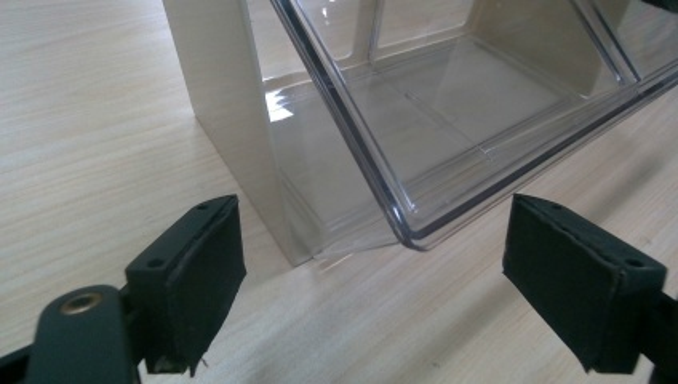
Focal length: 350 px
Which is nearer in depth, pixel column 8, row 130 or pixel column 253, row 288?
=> Pixel column 253, row 288
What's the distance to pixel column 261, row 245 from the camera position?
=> Roughly 16.5 cm
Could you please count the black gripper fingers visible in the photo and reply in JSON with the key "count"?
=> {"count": 2}
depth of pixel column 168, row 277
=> Roughly 6.4 cm
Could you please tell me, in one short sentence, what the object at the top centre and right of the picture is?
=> It is a clear plastic bin or container.
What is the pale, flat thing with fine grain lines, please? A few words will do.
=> A wood-look surface
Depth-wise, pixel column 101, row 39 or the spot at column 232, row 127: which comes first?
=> The spot at column 232, row 127
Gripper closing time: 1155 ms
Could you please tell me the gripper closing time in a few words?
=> 1155 ms
